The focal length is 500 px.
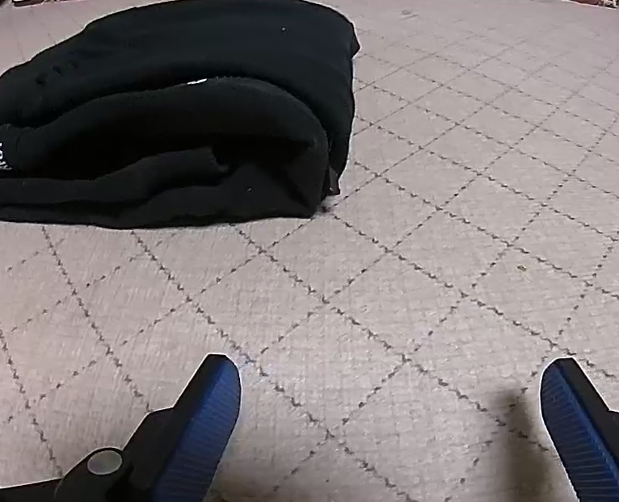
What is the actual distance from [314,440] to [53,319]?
10.3cm

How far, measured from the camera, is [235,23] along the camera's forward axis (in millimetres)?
226

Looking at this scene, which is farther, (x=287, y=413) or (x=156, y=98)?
(x=156, y=98)

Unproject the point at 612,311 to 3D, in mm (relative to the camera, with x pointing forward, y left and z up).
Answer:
(148, -103, -22)

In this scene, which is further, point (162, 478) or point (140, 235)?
point (140, 235)

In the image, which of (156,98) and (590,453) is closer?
(590,453)

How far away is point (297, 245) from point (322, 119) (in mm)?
48

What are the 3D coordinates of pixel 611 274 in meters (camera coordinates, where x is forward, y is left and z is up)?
(0.163, -0.113, -0.010)

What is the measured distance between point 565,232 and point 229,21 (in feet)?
0.617

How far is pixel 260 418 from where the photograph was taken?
133mm

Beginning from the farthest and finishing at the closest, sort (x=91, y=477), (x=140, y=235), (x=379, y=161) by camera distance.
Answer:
1. (x=379, y=161)
2. (x=140, y=235)
3. (x=91, y=477)

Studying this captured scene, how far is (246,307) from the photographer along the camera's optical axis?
0.545 ft

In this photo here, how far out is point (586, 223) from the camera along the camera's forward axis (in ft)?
0.616

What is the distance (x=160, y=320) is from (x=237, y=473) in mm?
62

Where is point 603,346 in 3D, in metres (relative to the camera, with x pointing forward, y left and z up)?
(0.138, -0.093, -0.032)

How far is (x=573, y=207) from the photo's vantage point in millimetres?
197

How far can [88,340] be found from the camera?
155 mm

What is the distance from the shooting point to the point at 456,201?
20.5 cm

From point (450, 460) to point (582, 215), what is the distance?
0.429 feet

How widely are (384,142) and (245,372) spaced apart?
0.479 ft

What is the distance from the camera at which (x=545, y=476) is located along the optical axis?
0.111m

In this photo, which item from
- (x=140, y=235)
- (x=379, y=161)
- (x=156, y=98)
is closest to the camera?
(x=156, y=98)

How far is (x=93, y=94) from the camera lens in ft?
0.575
